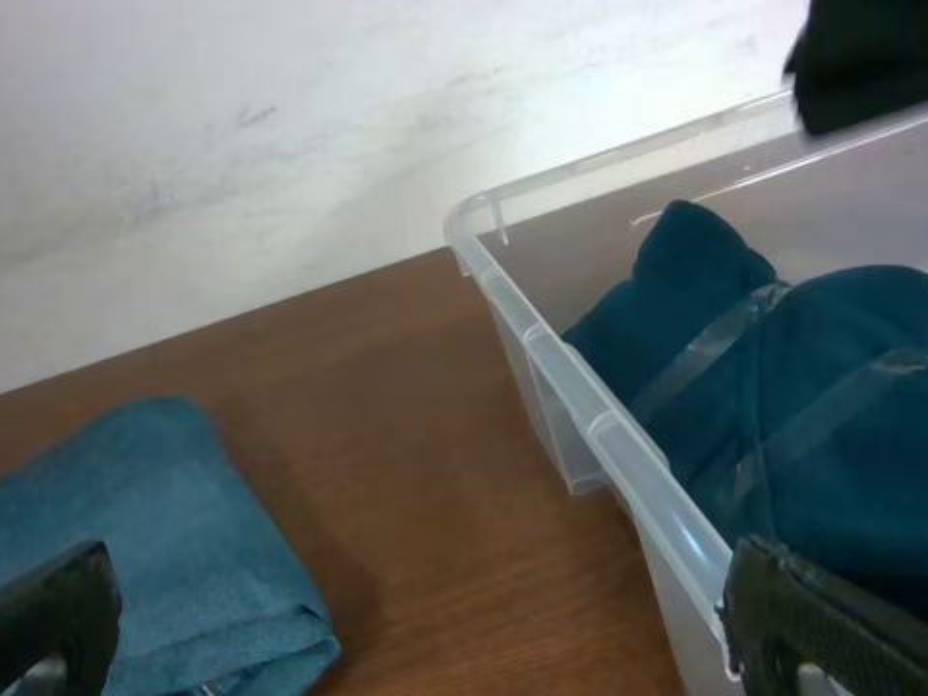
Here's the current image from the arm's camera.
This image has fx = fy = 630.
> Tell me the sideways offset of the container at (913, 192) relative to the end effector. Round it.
0.28 m right, approximately.
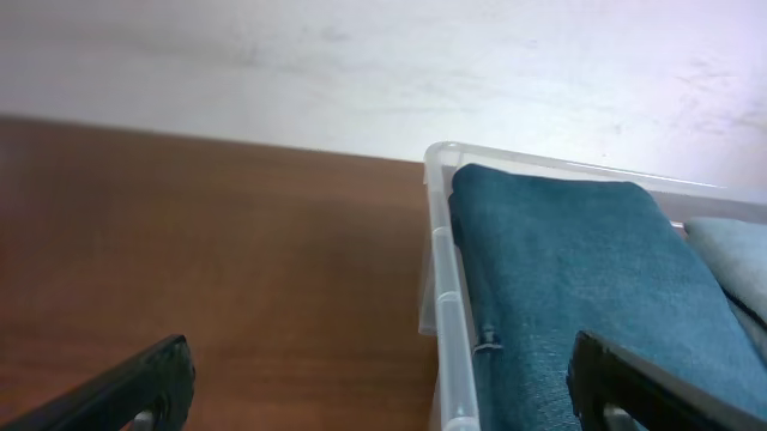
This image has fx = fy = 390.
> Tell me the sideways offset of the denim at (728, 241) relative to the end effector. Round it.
0.25 m right, approximately.
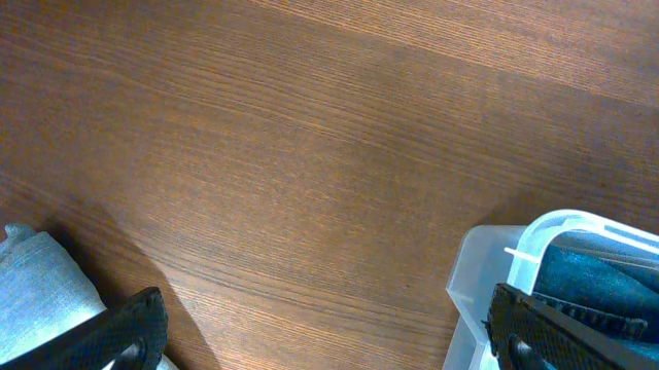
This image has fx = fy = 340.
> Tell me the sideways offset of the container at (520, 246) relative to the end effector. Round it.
0.11 m right, approximately.
